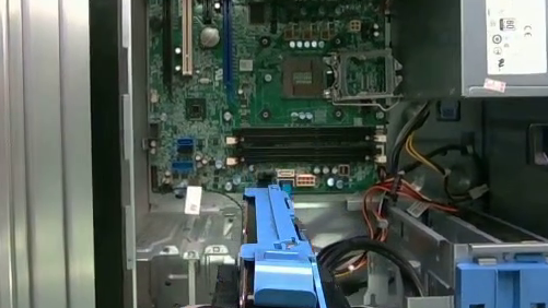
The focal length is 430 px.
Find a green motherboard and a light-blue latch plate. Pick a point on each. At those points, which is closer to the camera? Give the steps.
Green motherboard: at (272, 69), depth ≈ 44.5 cm
Light-blue latch plate: at (513, 286), depth ≈ 30.2 cm
Depths: 30.2 < 44.5
Closer: light-blue latch plate
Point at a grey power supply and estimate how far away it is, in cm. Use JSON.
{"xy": [513, 3], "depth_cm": 30.5}
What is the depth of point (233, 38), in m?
0.442
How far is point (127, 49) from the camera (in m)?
0.293
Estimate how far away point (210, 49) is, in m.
0.442
